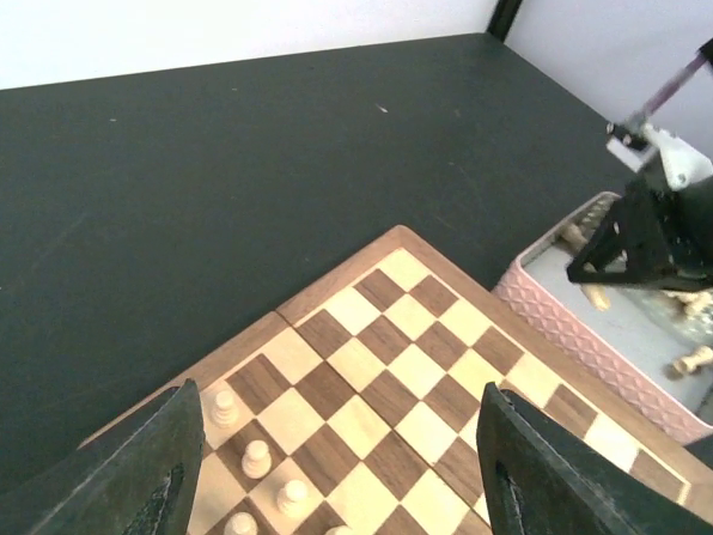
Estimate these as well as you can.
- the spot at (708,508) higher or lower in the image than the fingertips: lower
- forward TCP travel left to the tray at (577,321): 21.3 centimetres
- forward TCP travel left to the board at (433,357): 19.2 centimetres
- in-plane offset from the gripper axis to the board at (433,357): right: 6.2 centimetres / down: 13.6 centimetres
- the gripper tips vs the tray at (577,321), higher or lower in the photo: lower
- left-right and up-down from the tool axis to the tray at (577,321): right: 16.8 centimetres / down: 11.9 centimetres
